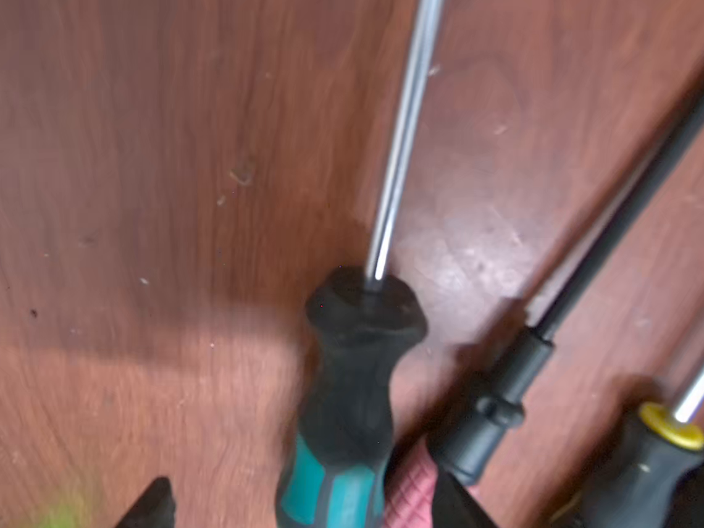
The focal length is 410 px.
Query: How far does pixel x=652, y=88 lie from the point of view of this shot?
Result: 92 mm
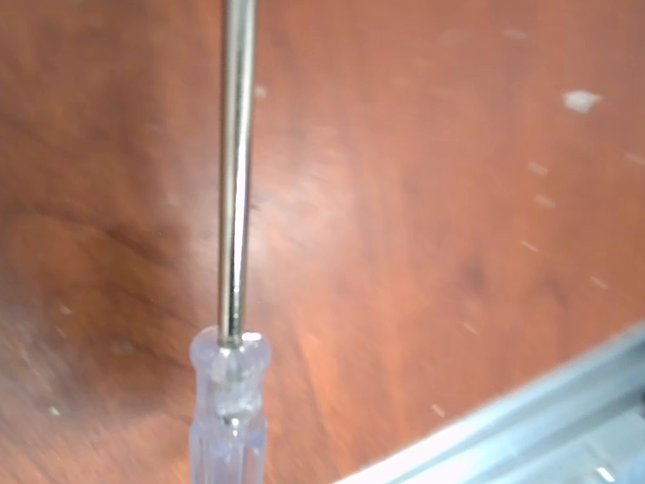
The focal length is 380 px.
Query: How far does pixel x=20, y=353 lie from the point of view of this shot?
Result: 80 mm
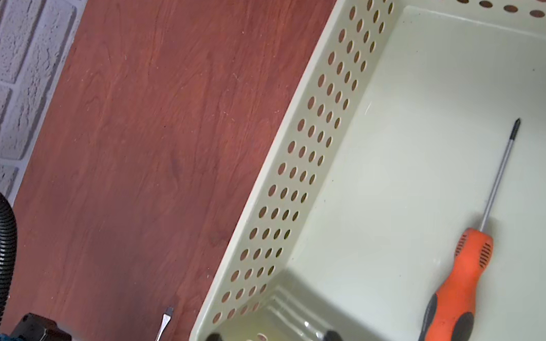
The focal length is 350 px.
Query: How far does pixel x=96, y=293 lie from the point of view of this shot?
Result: 404 mm
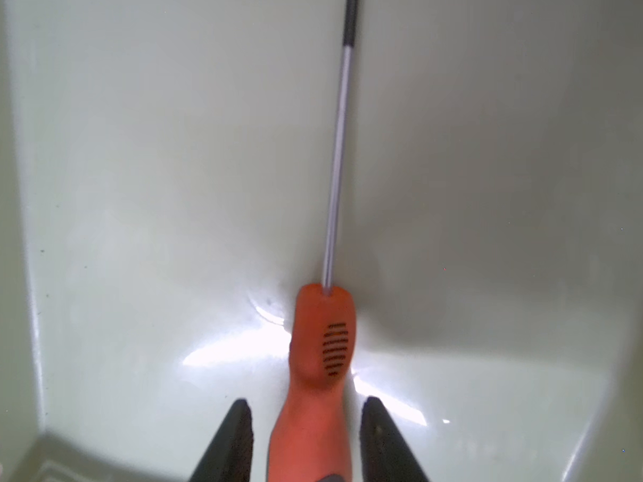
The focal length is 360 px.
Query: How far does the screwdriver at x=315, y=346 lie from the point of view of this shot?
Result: 100 mm
